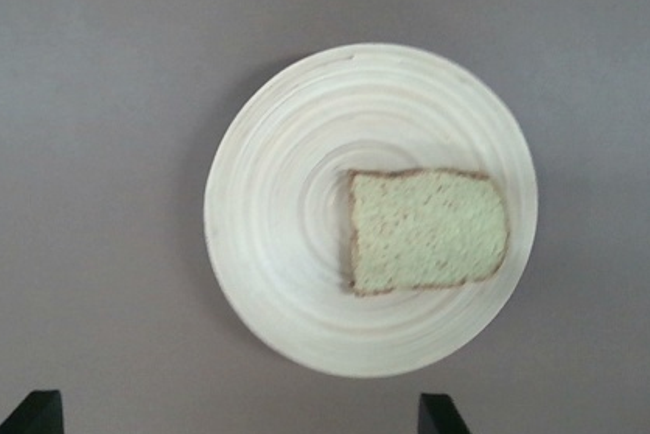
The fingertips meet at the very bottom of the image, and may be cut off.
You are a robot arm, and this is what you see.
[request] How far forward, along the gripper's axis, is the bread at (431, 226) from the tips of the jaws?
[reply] 388 millimeters
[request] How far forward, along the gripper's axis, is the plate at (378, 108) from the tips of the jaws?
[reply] 394 millimeters
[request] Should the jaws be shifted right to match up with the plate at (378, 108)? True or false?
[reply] true
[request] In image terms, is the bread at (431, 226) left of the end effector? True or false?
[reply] false
